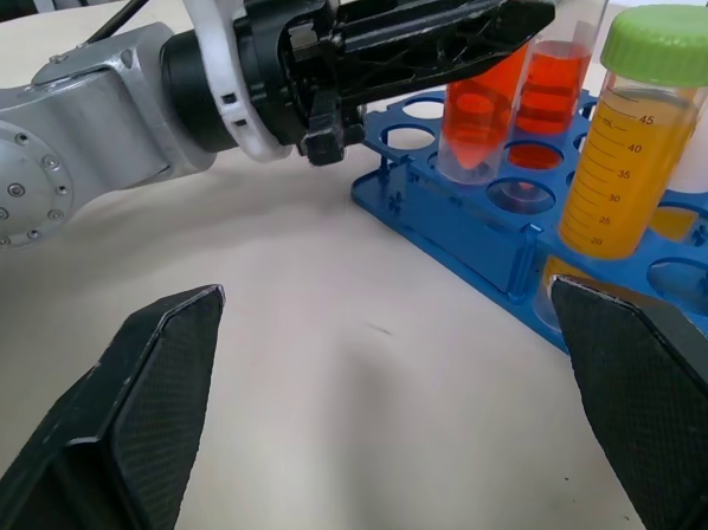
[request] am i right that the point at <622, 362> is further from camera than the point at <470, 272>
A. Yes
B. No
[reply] B.
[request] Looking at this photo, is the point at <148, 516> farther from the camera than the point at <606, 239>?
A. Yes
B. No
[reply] B.
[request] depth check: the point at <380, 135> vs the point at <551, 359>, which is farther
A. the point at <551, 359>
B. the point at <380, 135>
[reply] B.
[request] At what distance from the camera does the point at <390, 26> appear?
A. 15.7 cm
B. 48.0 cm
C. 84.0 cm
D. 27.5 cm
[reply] A.
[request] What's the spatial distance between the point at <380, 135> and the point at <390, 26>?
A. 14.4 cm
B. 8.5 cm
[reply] B.
